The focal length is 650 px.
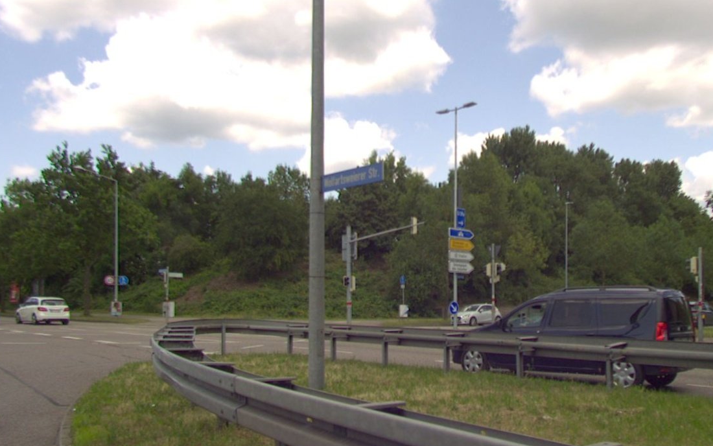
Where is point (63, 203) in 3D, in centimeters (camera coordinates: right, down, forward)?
(-2081, -126, 4850)

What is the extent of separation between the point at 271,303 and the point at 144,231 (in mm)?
10672

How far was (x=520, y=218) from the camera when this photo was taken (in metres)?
65.4

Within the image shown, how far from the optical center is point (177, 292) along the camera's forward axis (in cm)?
5827

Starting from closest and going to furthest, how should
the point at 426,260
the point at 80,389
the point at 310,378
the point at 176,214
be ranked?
the point at 310,378
the point at 80,389
the point at 426,260
the point at 176,214

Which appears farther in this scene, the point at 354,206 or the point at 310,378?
the point at 354,206

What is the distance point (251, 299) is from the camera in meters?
52.4

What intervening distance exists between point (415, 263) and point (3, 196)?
40404 millimetres

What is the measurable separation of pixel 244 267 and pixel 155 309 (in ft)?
27.5

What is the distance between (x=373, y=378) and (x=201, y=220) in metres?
62.0

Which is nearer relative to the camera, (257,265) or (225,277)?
(257,265)

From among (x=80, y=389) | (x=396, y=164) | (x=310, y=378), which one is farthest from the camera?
(x=396, y=164)

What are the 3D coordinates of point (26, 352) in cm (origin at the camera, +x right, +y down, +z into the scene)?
(-905, 351, 1839)

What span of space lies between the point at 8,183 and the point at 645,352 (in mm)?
69519

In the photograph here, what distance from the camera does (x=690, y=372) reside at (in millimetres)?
8922

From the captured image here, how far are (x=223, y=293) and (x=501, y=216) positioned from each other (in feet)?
93.2

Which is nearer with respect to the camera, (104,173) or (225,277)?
(104,173)

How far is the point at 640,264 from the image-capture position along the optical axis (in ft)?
197

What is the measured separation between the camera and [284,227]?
179 feet

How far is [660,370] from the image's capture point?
930 centimetres

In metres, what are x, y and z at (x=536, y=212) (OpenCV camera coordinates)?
(21.93, -1.25, 77.56)

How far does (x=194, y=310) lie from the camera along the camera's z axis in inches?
2070

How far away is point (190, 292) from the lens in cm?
5833
